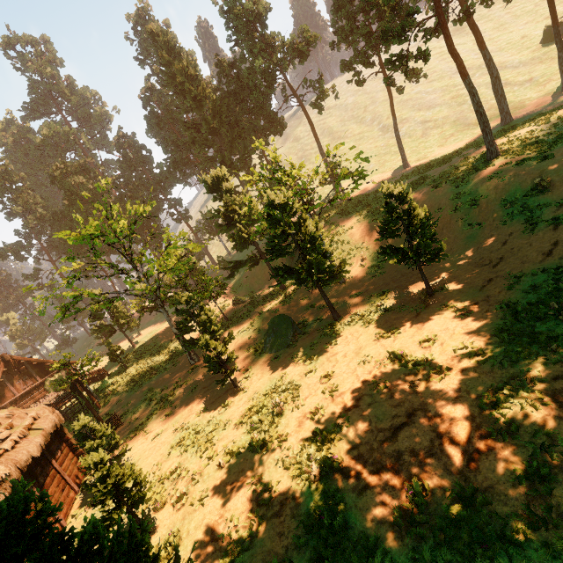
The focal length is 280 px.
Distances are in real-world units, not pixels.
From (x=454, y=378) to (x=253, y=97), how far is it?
132 feet

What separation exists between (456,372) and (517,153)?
18920 millimetres

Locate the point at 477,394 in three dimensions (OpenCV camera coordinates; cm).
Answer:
(586, 338, 842)

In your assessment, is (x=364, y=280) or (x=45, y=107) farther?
(x=45, y=107)

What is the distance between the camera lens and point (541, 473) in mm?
5941

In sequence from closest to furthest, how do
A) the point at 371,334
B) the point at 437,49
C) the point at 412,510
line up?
1. the point at 412,510
2. the point at 371,334
3. the point at 437,49

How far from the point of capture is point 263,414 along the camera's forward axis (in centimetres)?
1274

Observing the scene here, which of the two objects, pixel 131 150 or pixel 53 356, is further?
pixel 53 356

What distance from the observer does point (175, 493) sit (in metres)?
11.0

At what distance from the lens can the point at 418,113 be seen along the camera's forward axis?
155ft

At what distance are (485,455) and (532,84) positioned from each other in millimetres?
50210

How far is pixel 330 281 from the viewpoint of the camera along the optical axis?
679 inches

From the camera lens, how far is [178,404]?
18.5 meters

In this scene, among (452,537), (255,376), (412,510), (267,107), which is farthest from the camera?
(267,107)

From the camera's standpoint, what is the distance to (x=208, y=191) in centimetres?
2841

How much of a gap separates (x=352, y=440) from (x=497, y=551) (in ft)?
14.2

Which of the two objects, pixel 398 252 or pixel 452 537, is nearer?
pixel 452 537

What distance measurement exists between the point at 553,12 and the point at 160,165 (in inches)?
1984

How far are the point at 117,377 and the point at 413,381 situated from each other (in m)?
28.3

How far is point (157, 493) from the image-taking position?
452 inches

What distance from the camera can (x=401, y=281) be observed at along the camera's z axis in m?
18.0

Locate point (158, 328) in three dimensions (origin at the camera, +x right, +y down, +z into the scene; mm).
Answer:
(-16974, 6510, 38938)

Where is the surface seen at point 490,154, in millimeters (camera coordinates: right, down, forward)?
(15609, -9497, 21031)
